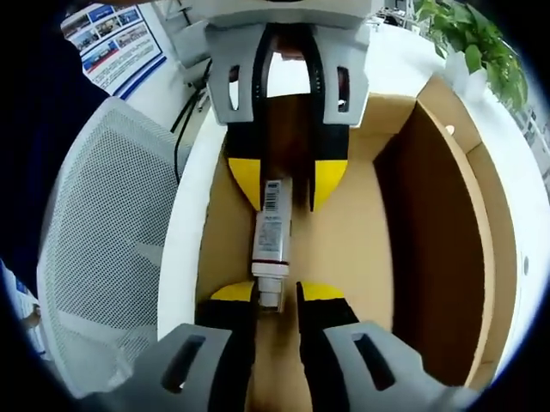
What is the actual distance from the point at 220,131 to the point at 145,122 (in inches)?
4.77

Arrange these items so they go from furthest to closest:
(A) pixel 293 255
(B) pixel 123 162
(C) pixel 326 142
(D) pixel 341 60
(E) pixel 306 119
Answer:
(B) pixel 123 162 > (A) pixel 293 255 > (E) pixel 306 119 > (C) pixel 326 142 > (D) pixel 341 60

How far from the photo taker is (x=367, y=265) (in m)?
0.136

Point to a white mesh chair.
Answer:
[103, 257]

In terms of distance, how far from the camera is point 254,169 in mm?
111

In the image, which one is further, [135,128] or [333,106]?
[135,128]

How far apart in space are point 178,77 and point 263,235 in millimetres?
2218

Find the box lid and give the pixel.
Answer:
(502, 249)

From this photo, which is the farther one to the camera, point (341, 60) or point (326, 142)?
point (326, 142)

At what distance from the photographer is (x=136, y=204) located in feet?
0.636

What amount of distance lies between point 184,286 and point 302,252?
0.131 m

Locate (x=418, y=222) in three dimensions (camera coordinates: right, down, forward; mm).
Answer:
(119, 17, 115)

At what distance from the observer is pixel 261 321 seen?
0.131 m

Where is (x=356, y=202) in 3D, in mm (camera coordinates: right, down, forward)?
(78, -1, 163)

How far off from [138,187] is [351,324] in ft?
0.896

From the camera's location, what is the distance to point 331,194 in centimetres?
17.2

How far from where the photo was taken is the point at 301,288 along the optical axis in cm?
9.7

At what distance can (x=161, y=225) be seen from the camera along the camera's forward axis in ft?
0.732

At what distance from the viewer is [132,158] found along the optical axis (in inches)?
7.46
